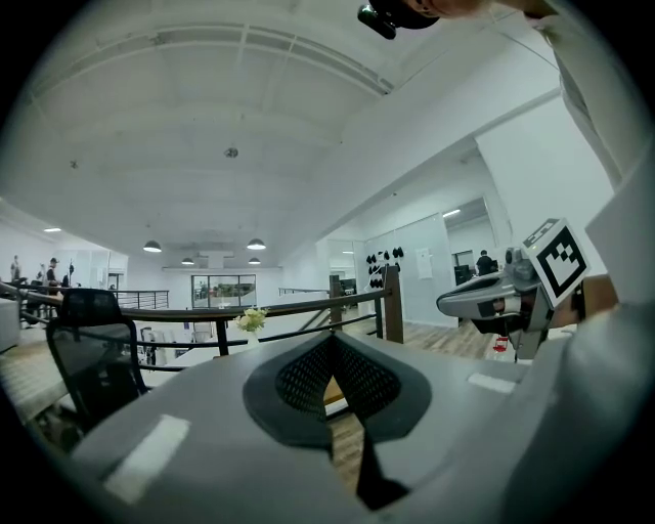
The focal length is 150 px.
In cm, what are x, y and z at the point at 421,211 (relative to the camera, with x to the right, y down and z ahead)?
(206.9, -109.7, 316.5)

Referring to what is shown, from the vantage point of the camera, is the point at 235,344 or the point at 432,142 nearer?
the point at 235,344

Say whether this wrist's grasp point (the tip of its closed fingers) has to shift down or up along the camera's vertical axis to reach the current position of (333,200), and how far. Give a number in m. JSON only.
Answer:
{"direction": "up", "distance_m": 1.089}

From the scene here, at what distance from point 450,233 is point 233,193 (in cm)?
700.5

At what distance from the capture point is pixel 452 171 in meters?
2.373

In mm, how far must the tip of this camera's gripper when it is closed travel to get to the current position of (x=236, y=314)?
1057

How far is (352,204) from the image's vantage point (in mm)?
2143

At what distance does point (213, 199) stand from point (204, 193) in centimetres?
28.9

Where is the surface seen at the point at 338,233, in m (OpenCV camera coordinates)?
(0.219, -0.735, 4.430)

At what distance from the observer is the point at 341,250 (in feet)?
14.777

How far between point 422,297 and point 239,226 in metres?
5.687

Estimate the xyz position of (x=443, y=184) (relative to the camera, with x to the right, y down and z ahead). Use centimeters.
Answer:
(238.6, -157.6, 265.4)

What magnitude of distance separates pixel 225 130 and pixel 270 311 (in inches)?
111.52

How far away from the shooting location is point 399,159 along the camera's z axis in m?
1.435

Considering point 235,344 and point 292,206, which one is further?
point 292,206

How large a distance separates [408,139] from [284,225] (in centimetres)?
449.5

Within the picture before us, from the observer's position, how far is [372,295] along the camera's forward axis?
4.876 ft

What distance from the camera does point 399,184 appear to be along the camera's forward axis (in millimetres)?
1582

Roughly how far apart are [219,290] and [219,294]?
16.1 centimetres

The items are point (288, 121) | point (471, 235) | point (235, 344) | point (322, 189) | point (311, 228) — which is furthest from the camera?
point (471, 235)

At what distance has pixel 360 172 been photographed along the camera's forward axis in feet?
6.510

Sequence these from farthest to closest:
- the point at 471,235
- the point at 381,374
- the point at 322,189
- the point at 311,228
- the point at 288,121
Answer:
the point at 471,235 → the point at 311,228 → the point at 322,189 → the point at 288,121 → the point at 381,374

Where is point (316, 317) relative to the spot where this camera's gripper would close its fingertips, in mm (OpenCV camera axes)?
(-259, 1007, 2567)

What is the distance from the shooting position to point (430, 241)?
9.908 feet

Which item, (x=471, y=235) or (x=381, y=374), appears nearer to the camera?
(x=381, y=374)

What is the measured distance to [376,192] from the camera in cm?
175.5

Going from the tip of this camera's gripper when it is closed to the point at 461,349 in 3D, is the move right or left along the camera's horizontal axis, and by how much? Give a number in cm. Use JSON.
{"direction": "right", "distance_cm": 184.6}
